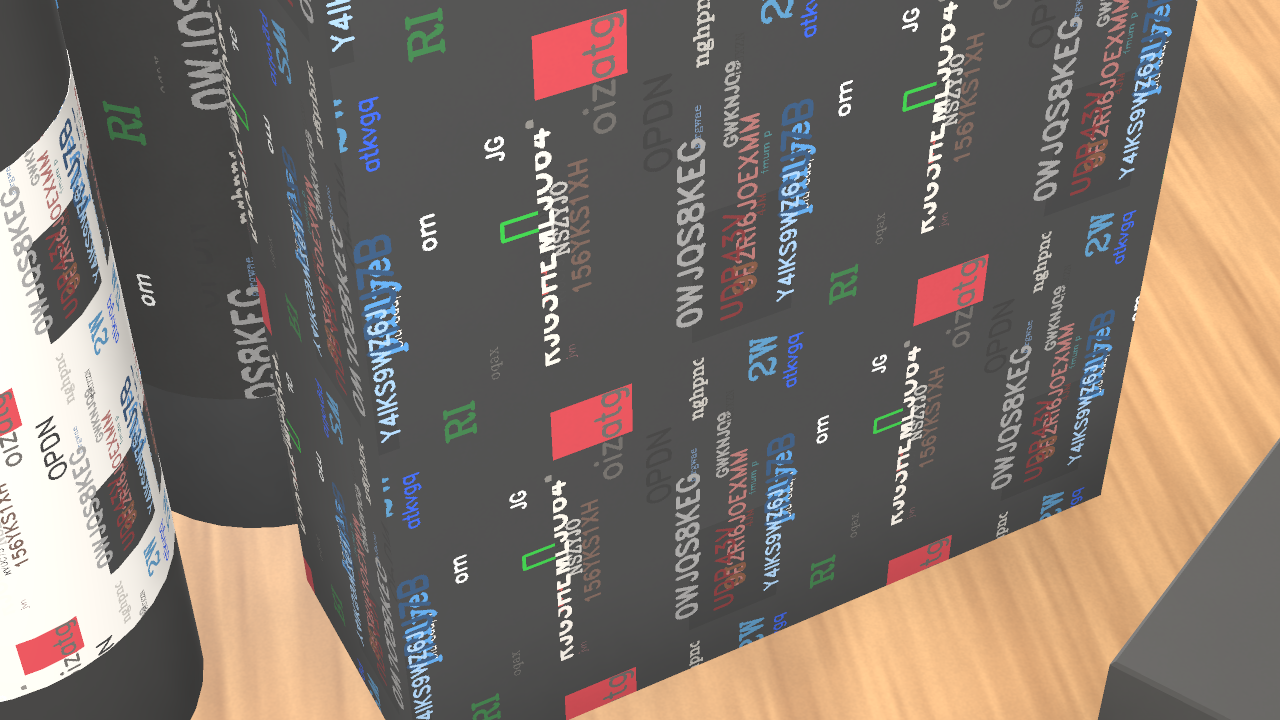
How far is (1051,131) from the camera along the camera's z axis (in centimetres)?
39.2

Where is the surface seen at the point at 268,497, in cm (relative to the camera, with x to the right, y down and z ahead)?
(-8.4, 3.1, 46.7)

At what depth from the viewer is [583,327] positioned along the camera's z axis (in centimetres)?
36.3

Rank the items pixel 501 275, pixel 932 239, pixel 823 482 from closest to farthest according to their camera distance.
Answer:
pixel 501 275, pixel 932 239, pixel 823 482

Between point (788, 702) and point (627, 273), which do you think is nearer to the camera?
point (627, 273)

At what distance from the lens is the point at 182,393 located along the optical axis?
447mm

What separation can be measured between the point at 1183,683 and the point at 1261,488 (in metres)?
0.06

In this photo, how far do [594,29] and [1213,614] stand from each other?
0.608 feet

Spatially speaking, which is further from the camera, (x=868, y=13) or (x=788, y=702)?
(x=788, y=702)

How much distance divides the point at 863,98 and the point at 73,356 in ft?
0.47

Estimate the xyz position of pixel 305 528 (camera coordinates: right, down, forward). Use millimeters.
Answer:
(-72, 36, 441)

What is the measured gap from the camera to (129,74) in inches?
15.44

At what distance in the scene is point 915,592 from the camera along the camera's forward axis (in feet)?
1.50

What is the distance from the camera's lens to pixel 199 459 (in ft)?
1.51

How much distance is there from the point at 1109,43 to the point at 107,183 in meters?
0.20

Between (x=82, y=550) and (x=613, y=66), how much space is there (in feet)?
0.44

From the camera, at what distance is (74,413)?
0.36 metres

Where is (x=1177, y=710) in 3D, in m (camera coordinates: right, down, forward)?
(0.105, 0.068, 0.403)

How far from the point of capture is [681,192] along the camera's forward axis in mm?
355

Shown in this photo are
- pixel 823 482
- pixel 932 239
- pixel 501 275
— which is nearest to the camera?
pixel 501 275

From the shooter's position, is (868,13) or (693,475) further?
(693,475)

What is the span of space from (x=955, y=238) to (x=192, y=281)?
15.6 cm

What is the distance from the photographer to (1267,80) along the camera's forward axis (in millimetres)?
607
